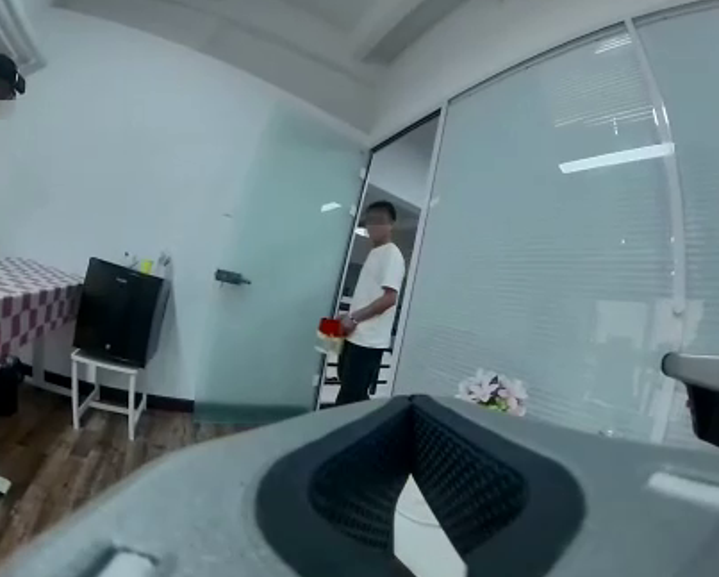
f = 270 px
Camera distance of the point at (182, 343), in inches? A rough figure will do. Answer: Looks like 69 in.
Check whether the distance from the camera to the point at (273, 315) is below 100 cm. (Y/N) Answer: N.
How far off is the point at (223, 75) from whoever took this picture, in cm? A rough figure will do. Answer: The camera is 162 cm from the point at (223, 75).
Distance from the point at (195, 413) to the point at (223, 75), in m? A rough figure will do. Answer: Straight line: 2.43 m.
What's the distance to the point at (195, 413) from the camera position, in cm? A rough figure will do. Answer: About 176 cm from the camera.
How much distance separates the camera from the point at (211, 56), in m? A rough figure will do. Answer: Around 1.58 m.
